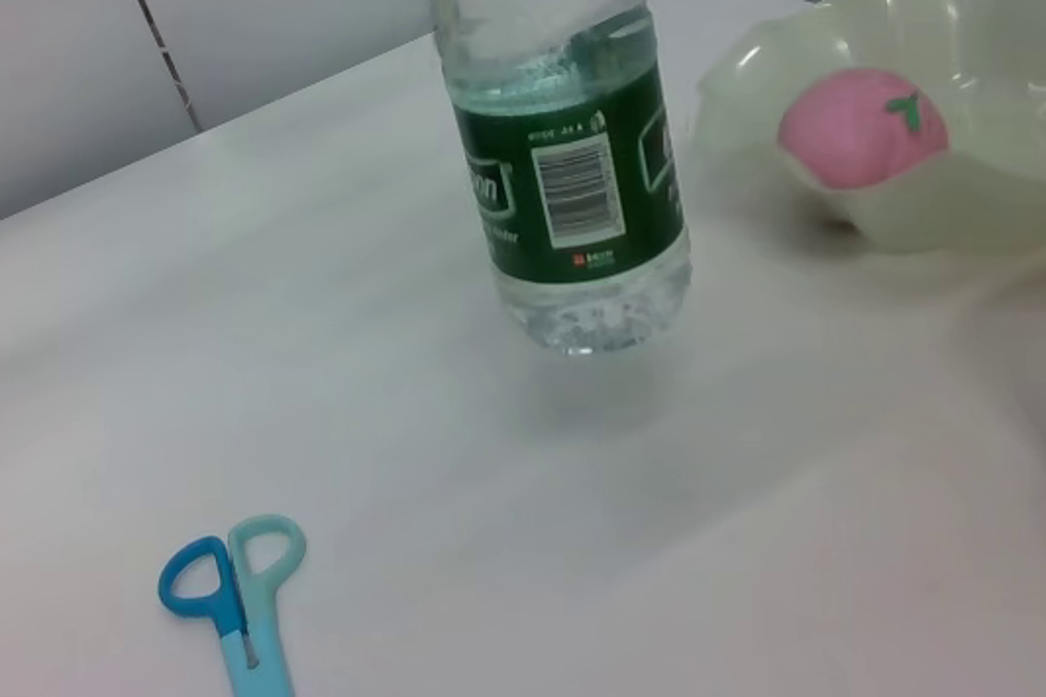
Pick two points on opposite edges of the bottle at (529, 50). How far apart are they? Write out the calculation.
Real size: about 6.1 cm
Edge pixels: (442, 65), (653, 31)
Apparent size = sqrt((653 - 442)^2 + (65 - 31)^2) = 214 px
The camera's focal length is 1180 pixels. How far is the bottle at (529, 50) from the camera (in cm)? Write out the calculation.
Depth = focal length * real size / apparent size = 1180 * 6.1 / 214 = 33.6 cm
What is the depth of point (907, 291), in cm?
46.6
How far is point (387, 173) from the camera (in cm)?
71.8
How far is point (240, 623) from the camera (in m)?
0.409
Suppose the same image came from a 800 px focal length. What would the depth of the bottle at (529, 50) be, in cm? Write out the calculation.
Depth = focal length * real size / apparent size = 800 * 6.1 / 214 = 22.8 cm
